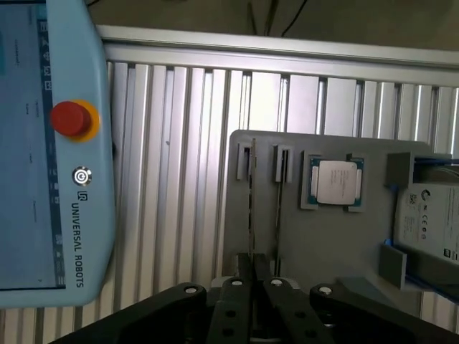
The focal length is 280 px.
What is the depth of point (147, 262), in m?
0.29
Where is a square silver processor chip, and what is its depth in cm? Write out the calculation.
Pixel: (337, 183)
Endpoints: (335, 204), (338, 160)
Span in the image = √((338 − 335)² + (204 − 160)²) = 44 px
Actual span ≈ 4.2 cm
Depth = focal length × actual span ÷ span in the image = 280 × 4.2 ÷ 44 = 26.7 cm
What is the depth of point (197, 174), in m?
0.30
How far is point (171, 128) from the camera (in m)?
0.29
